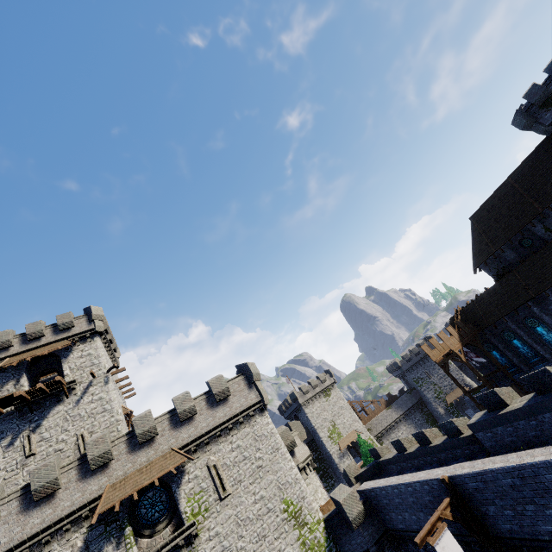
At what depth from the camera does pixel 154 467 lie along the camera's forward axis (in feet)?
62.7

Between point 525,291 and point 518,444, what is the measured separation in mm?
22418

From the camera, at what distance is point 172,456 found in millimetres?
19750

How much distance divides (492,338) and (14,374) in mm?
51314

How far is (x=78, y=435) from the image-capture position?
2397 centimetres

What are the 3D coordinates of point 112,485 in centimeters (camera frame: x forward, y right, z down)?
(1827, -1082, 1384)

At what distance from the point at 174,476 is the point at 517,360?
3744 centimetres

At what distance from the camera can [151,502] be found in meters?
19.1

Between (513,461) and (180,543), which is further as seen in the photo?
(180,543)

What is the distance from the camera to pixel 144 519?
18.5m

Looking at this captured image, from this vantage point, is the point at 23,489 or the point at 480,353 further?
the point at 480,353

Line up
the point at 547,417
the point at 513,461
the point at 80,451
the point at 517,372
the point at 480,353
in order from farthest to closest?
the point at 480,353 > the point at 517,372 > the point at 80,451 > the point at 547,417 > the point at 513,461

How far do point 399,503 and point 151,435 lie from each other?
17432mm

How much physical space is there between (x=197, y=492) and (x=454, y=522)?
15.9 metres

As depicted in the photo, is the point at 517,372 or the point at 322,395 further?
the point at 322,395

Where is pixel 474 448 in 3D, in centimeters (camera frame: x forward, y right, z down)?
(1653, 1191, 1031)

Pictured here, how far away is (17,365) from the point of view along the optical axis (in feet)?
86.3

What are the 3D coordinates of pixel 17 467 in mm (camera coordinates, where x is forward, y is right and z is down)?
(21984, -20576, 15286)

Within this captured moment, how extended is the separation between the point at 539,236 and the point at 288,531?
36.9 m

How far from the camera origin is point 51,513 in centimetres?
1686

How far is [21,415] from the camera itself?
24.0m

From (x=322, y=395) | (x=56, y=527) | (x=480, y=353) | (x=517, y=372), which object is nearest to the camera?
(x=56, y=527)

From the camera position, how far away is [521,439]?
1394 centimetres
